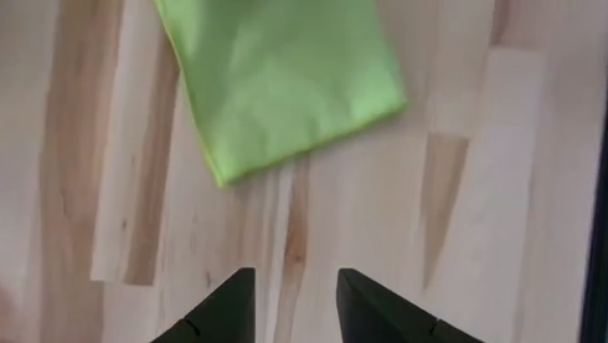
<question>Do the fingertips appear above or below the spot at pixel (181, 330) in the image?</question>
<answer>In the image, the fingertips are above the spot at pixel (181, 330).</answer>
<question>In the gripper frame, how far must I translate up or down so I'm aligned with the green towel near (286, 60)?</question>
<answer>Move 2.5 inches up.</answer>
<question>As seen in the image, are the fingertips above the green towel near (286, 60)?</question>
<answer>No.</answer>
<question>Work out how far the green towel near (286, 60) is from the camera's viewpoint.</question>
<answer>It's roughly 11.2 inches from the lens.</answer>
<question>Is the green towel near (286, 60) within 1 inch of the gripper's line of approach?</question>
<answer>no</answer>
